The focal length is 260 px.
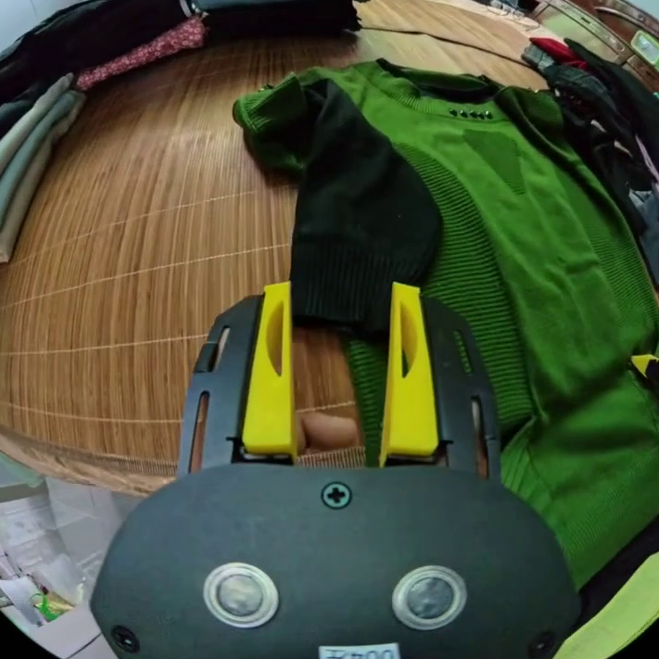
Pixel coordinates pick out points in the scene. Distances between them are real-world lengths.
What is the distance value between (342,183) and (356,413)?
19.9cm

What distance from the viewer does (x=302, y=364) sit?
20.3 centimetres

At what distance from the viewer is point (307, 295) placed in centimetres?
20.3

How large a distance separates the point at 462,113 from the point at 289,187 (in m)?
0.30

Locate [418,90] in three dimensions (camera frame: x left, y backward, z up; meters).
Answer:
(-0.130, -0.261, 0.342)

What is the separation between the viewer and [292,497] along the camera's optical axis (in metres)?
0.05

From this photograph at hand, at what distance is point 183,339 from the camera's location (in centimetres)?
20.5

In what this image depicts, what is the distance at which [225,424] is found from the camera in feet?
0.23

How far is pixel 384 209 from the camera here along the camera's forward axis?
21.6 centimetres

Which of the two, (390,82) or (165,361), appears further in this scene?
(390,82)

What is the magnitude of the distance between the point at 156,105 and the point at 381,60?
38.5 cm

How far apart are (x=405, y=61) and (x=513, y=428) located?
1.938 ft

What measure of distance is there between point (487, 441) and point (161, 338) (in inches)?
9.42

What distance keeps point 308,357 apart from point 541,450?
25.6cm

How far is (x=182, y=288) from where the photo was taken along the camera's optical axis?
0.21 meters

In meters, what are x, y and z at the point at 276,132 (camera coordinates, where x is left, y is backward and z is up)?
(0.057, -0.214, 0.199)

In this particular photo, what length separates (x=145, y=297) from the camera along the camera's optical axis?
0.691ft

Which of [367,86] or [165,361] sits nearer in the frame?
[165,361]

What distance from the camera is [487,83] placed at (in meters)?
0.28

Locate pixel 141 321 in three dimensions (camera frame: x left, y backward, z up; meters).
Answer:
(0.174, -0.207, 0.002)
